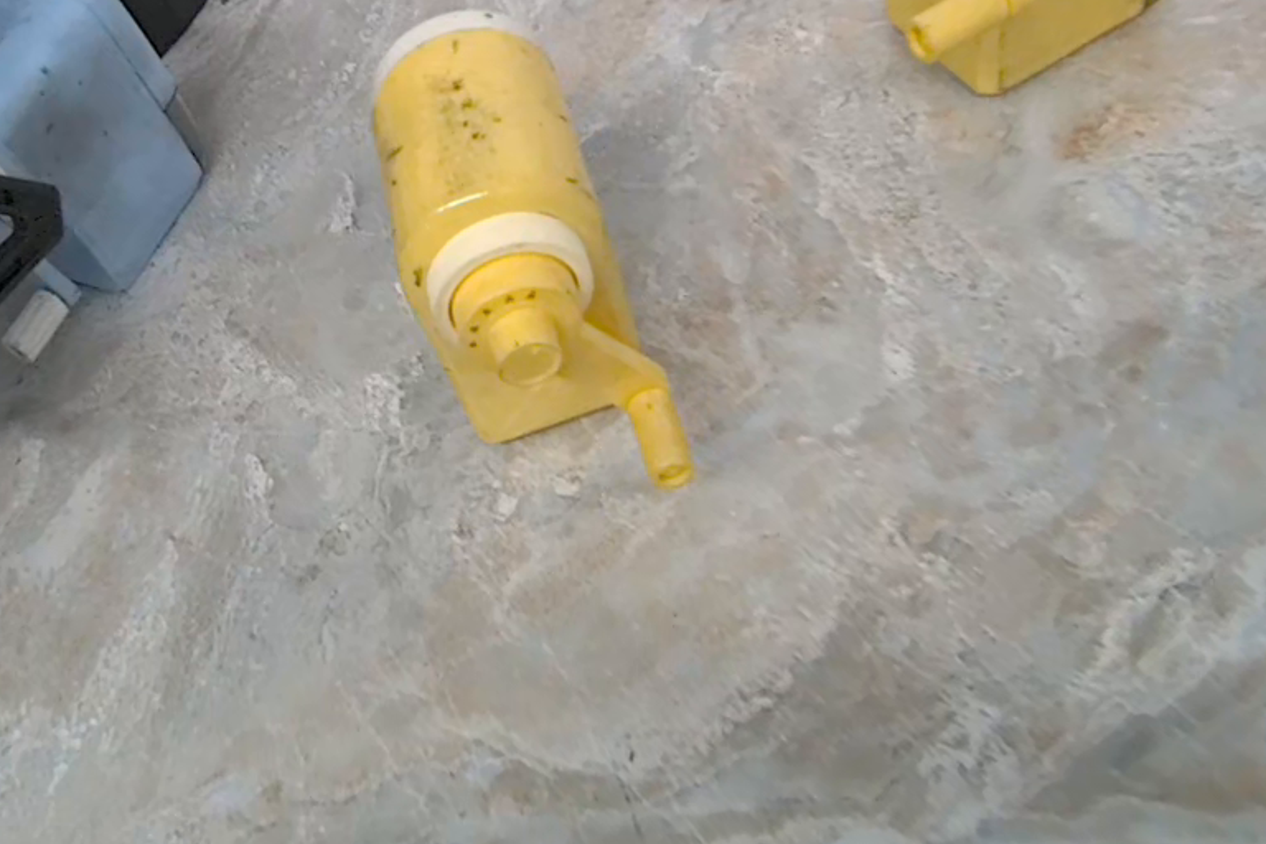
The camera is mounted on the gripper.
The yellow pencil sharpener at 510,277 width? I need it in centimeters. roughly 4.4 centimeters
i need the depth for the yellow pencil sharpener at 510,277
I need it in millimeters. The depth is 226 millimeters.
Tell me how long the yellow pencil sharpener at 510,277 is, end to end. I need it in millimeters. I'd say 97 millimeters.
